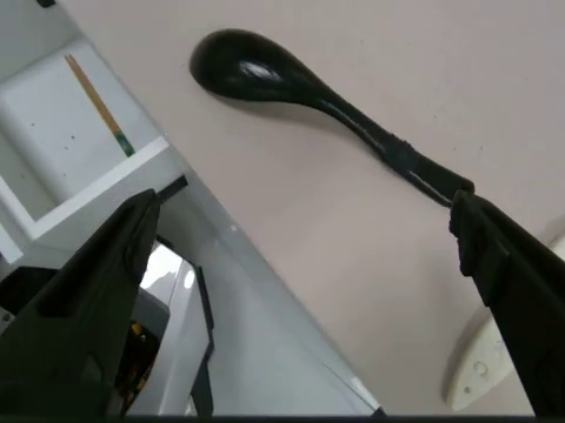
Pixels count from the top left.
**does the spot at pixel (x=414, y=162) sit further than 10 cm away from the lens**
yes

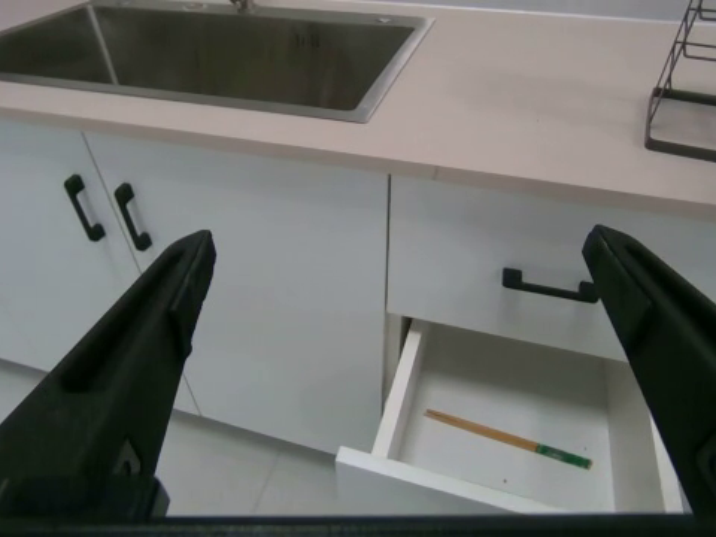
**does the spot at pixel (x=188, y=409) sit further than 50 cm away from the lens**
yes

